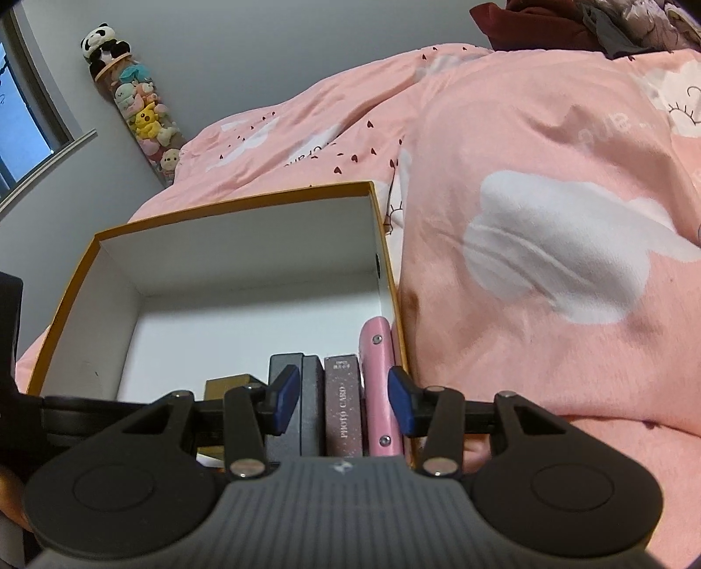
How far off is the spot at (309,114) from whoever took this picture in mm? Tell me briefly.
Close to 615 millimeters.
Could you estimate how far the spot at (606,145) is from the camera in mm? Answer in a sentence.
It's roughly 152 millimeters from the lens.
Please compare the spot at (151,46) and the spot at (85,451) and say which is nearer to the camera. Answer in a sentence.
The spot at (85,451) is closer.
